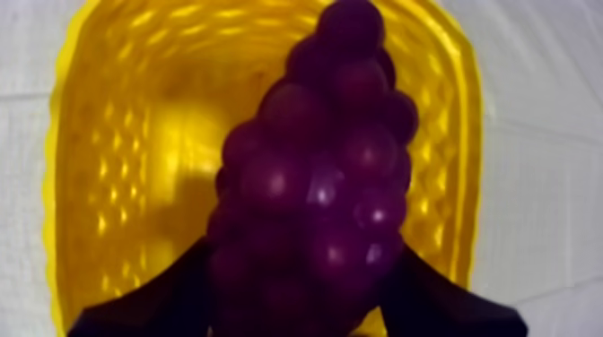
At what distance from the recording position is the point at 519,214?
0.275 meters

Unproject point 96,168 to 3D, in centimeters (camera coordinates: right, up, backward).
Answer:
(-9.2, 0.1, -12.9)

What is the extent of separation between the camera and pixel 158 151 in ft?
0.656

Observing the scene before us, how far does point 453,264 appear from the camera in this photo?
157mm

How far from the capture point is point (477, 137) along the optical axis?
15.2 cm

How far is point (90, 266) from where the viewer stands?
123 mm

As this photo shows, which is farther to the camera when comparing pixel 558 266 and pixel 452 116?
pixel 558 266

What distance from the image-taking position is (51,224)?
0.098 m

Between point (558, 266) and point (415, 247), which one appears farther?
point (558, 266)

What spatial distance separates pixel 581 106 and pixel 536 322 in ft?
0.789

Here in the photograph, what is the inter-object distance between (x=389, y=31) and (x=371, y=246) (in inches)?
4.82

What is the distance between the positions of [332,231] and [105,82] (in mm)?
116

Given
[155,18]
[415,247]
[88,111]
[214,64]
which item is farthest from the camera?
[214,64]

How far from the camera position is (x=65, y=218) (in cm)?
10.6

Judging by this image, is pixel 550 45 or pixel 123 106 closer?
pixel 123 106

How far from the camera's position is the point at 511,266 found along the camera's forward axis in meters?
0.275

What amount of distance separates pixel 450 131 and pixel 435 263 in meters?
0.069

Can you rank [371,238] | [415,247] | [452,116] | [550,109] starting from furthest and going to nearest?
[550,109], [415,247], [452,116], [371,238]

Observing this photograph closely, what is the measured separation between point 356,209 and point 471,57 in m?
0.104

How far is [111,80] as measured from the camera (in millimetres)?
134

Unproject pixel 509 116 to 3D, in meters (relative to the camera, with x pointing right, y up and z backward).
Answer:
(0.174, 0.047, -0.270)

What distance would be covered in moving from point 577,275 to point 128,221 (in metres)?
0.438

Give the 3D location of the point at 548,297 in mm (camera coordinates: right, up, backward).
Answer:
(253, -136, -292)
